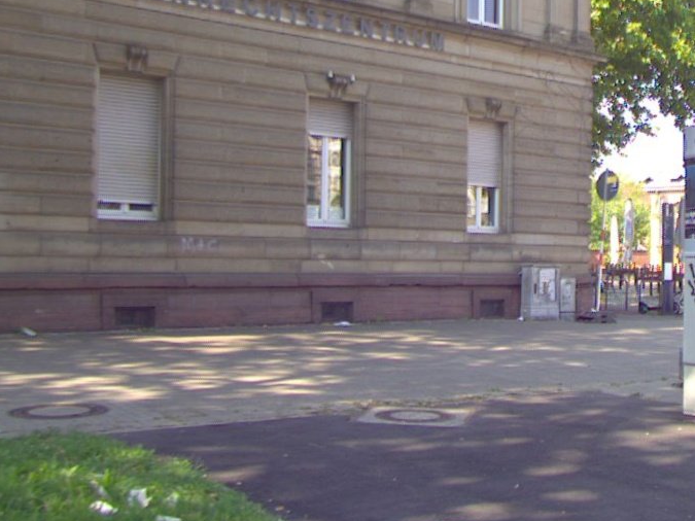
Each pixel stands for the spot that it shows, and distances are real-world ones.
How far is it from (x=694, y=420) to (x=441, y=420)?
2140 mm

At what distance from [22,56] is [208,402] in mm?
7506

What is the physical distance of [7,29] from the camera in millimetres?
14654

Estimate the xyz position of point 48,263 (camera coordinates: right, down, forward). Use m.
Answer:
(-4.08, 0.03, 14.99)

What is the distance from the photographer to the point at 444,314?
18.6 meters

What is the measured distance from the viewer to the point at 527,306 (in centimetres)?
1950

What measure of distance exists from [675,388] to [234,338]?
20.8 ft

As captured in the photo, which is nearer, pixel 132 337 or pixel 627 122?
pixel 132 337

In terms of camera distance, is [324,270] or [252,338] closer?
[252,338]

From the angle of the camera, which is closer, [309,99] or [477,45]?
[309,99]

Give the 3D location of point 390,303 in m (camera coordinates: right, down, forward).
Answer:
(0.80, 0.73, 18.05)

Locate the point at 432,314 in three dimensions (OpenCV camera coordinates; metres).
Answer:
(1.57, 0.94, 18.48)

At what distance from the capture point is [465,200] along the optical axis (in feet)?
76.7

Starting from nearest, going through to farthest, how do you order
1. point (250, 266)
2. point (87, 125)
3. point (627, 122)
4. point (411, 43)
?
point (87, 125)
point (250, 266)
point (411, 43)
point (627, 122)

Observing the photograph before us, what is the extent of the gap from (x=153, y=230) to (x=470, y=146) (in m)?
6.23

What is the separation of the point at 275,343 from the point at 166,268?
113 inches

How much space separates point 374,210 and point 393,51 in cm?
272

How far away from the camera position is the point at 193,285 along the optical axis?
52.8 ft

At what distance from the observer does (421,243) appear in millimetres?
18386

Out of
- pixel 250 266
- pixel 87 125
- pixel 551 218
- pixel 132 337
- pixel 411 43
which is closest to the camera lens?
pixel 132 337

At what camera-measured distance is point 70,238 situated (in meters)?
15.1

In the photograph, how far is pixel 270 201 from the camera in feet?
55.2

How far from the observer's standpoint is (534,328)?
16809 millimetres
